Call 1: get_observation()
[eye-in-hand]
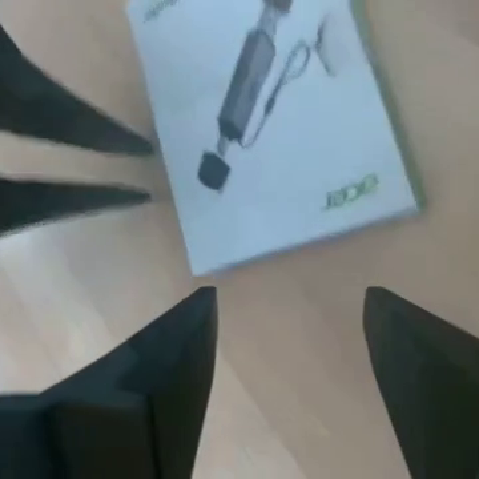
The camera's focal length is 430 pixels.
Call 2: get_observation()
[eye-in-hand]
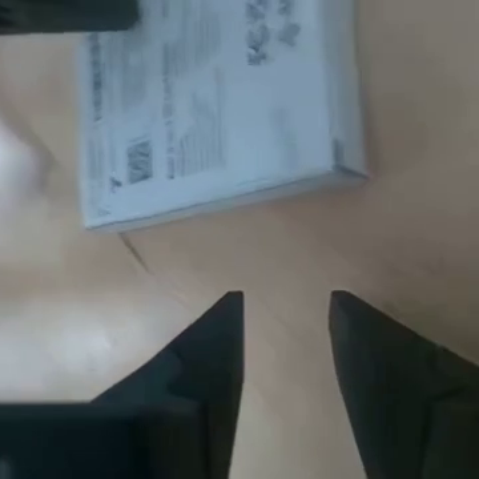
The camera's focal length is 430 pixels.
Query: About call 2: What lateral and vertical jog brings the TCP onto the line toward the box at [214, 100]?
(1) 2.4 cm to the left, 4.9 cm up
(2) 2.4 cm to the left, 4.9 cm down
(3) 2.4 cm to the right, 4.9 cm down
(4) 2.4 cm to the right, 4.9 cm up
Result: 1
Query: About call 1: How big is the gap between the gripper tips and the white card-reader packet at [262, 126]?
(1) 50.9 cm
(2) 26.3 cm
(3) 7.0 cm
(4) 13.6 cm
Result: 3
